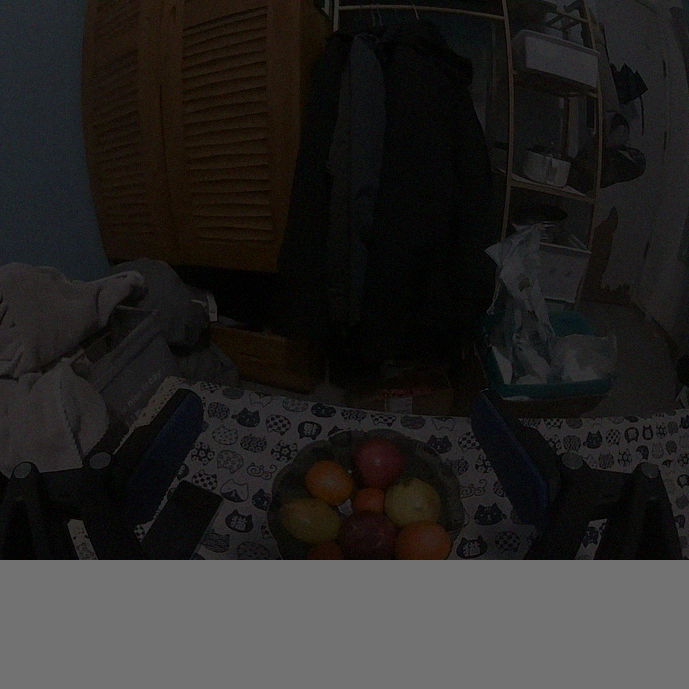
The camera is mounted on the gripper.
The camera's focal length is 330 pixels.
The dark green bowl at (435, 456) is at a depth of 38.2cm.
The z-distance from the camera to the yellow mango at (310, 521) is 29.4cm.
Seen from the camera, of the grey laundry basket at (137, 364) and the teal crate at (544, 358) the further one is the teal crate.
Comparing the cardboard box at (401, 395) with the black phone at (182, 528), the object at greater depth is the cardboard box.
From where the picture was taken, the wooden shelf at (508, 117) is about 69.3cm away.
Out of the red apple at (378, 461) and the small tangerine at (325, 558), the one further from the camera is the red apple.
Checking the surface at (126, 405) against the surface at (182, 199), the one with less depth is the surface at (126, 405).
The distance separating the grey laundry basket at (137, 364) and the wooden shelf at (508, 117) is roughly 100.4cm.
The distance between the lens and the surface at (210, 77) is 61.6cm.
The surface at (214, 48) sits 57.8cm from the camera.
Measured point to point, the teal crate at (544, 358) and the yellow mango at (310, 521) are 61.8cm apart.
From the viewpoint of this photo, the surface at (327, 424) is 47.3cm away.
